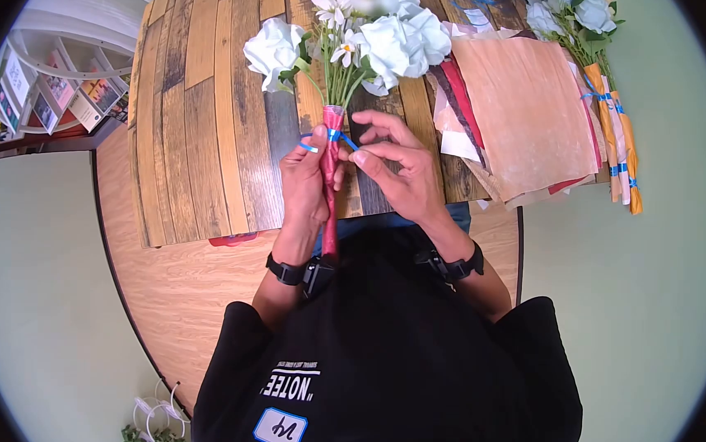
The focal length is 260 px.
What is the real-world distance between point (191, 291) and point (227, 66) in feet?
4.924

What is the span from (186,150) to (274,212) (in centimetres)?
23.9

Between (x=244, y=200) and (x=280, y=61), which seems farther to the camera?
(x=244, y=200)

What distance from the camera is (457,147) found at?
34.5cm

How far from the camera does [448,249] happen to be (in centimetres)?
32.5

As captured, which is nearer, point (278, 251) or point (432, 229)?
point (432, 229)

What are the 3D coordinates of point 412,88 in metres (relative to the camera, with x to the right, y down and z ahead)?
(0.092, -0.205, 0.350)

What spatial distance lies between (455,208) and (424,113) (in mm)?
285

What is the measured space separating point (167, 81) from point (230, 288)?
1187 mm

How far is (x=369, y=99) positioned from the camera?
36.0 centimetres

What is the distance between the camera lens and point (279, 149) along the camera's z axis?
0.392 m

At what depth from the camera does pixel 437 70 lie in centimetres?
32.5

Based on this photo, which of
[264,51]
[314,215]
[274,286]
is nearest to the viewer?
[264,51]

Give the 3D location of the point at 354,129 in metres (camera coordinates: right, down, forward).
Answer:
(0.002, -0.140, 0.372)

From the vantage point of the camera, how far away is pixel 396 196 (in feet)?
0.908

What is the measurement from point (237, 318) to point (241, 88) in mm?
382

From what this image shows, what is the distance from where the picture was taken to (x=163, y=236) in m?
0.457

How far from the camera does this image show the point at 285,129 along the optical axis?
0.387 m

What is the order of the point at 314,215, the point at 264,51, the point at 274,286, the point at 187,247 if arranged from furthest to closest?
the point at 187,247
the point at 274,286
the point at 314,215
the point at 264,51

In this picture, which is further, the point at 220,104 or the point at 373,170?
the point at 220,104

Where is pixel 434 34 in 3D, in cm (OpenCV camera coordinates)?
(10.1, -23.1, 24.2)

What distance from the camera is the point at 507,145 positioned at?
332 mm

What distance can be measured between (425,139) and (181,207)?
0.477 m
